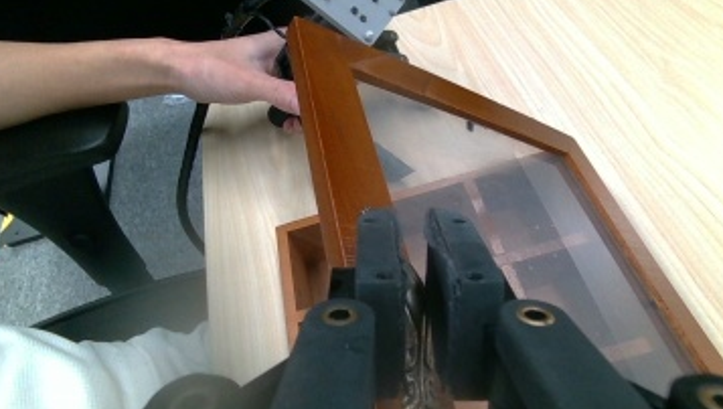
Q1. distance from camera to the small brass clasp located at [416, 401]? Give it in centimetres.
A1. 9.1 centimetres

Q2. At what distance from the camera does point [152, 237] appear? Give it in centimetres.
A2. 122.3 centimetres

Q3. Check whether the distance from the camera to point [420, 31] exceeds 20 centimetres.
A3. yes

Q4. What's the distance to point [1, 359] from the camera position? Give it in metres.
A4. 0.333 metres

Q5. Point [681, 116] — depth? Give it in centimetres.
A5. 34.4 centimetres

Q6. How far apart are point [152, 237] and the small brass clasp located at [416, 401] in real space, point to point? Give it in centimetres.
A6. 127.6 centimetres

